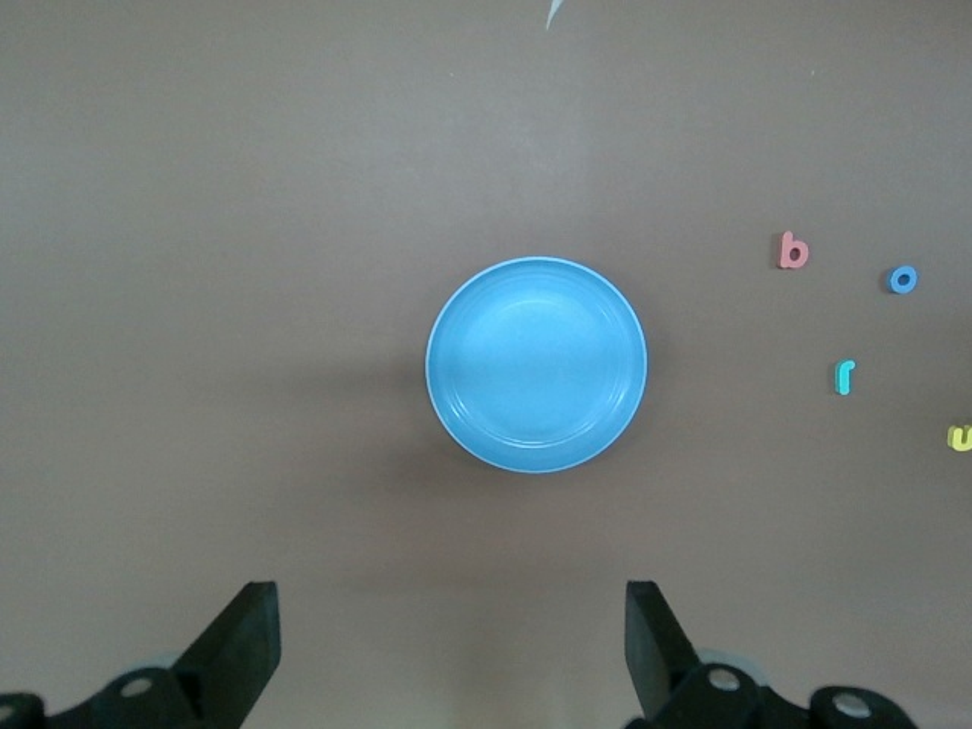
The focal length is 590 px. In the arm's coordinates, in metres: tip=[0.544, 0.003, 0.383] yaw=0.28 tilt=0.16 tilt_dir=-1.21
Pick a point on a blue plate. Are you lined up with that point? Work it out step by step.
Blue plate: pixel (535, 366)
Spot straight below the gripper: (473, 338)
Error right in the image ≈ 0.056 m
Error up in the image ≈ -0.029 m
Image right, in the arm's axes = (cos(yaw), sin(yaw)) = (cos(0.28), sin(0.28)) = (0.961, 0.276)
Image up, in the arm's axes = (-sin(yaw), cos(yaw)) = (-0.276, 0.961)
Move = error right · image right + error up · image up = 0.056 · (0.961, 0.276) + (-0.029) · (-0.276, 0.961) = (0.062, -0.012) m
Target = tip + move = (0.544, 0.003) + (0.062, -0.012) = (0.606, -0.009) m
Distance to move = √(0.062² + (-0.012)²) = 0.063 m
Lined up (within 0.02 m)? 0.063 ≥ 0.02, so no
